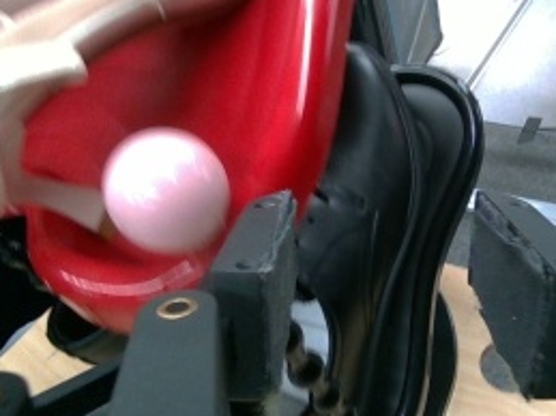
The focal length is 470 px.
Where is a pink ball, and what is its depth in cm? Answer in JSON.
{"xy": [166, 187], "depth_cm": 11.3}
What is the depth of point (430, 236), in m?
0.315
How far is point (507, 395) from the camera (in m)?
0.392
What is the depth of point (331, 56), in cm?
15.0
